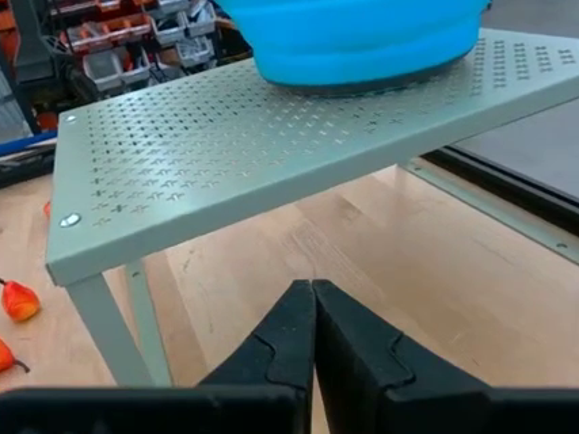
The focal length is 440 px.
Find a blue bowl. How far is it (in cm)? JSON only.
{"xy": [343, 30], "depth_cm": 22.0}
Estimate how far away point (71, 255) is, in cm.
16.6
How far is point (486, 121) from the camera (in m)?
0.212
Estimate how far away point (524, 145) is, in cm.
225.9
